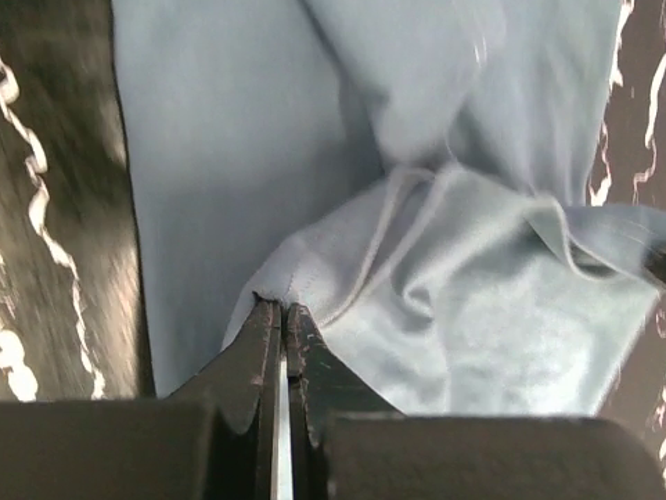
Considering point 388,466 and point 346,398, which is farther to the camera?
point 346,398

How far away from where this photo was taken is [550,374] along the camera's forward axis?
28.4cm

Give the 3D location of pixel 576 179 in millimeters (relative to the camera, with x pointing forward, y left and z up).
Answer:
(281, -122, 36)

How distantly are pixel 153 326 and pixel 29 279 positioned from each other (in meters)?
0.048

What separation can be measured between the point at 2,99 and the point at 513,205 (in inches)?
7.43

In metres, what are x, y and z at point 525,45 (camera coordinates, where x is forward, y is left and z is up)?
(0.246, -0.086, 0.092)

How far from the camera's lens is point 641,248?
0.229 meters

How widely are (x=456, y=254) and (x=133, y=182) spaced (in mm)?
128

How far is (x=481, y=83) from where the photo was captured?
0.234 meters

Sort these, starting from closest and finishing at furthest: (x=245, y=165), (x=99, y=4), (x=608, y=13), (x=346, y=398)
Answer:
1. (x=346, y=398)
2. (x=99, y=4)
3. (x=245, y=165)
4. (x=608, y=13)

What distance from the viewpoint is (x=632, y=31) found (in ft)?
0.942

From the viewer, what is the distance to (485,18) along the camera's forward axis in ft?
0.749

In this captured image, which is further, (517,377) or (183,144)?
(517,377)

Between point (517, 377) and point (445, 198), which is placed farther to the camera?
point (517, 377)

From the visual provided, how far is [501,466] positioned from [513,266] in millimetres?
221

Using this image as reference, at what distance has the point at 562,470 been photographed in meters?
0.033

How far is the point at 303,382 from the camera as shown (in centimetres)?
8.7

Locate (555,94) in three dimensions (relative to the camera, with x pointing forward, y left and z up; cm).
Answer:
(26.2, -10.5, 7.4)

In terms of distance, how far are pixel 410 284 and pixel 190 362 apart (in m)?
0.094

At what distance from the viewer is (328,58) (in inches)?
8.08

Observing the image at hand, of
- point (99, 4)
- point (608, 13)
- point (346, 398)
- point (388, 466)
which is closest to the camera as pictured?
point (388, 466)

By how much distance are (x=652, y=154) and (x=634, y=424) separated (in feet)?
0.668

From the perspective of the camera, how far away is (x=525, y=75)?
249mm
